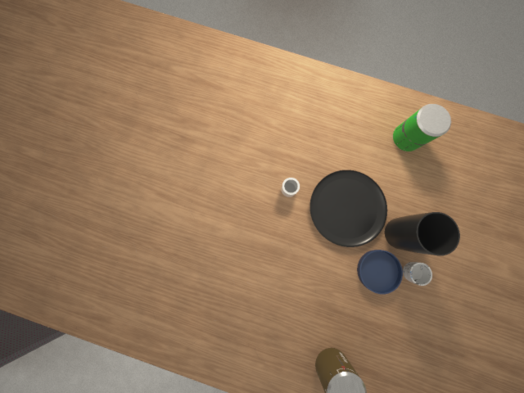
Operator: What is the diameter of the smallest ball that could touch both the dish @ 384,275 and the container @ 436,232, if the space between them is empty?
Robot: 1.8 cm
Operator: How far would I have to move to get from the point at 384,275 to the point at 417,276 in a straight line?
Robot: 7.7 cm
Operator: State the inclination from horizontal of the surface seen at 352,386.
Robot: 0 deg
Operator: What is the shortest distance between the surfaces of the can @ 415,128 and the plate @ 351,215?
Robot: 11.1 cm
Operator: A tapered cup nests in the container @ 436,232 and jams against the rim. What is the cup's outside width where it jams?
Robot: 7.8 cm
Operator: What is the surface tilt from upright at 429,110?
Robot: 89 deg
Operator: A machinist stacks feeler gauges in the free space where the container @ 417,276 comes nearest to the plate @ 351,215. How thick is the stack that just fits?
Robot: 9.5 cm
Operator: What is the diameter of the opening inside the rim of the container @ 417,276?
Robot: 4.4 cm
